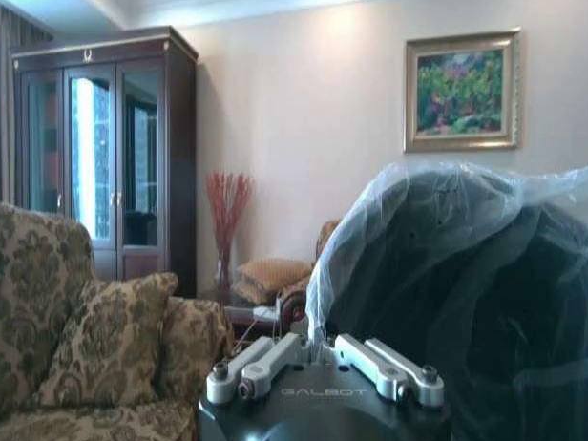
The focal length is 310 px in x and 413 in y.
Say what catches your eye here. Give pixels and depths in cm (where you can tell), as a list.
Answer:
- black trash bin [465, 310]
- dark cabinet [114, 157]: 260.4 cm

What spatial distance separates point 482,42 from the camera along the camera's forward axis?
2.390m

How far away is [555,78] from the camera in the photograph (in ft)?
7.552

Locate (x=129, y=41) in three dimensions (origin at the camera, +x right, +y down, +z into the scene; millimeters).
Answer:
(-1338, -1091, 2528)

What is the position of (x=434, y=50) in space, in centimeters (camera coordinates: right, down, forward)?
(112.6, -102.3, 246.4)

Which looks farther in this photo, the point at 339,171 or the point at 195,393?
the point at 339,171

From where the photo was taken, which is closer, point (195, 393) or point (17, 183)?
point (195, 393)

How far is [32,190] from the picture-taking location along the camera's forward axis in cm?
282.6

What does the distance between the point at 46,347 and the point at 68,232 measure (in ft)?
1.320

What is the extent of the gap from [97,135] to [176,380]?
2.166 metres

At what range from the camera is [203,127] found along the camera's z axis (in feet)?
9.552

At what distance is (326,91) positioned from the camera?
8.740 ft

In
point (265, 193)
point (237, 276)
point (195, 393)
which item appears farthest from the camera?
point (265, 193)

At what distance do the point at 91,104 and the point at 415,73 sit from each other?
2.753 m

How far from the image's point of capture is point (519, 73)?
92.36 inches

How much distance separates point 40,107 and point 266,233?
2230 millimetres

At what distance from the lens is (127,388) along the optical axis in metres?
1.110

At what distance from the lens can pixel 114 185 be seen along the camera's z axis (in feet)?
8.539
